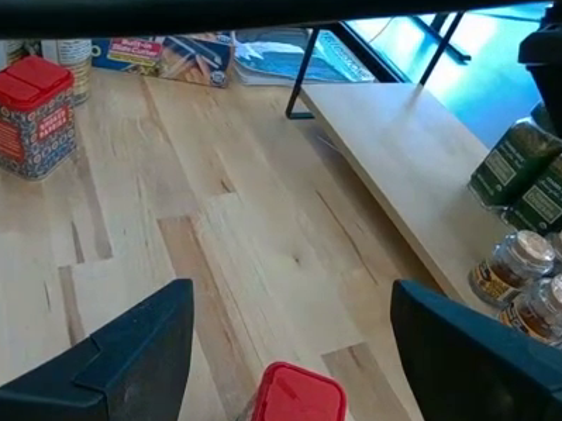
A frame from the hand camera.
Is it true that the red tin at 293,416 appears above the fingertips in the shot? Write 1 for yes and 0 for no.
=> 0
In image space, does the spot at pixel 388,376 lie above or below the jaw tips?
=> below
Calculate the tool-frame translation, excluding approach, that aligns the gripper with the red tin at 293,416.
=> 10 mm to the right / 120 mm down
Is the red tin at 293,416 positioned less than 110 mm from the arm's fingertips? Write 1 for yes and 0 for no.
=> 0
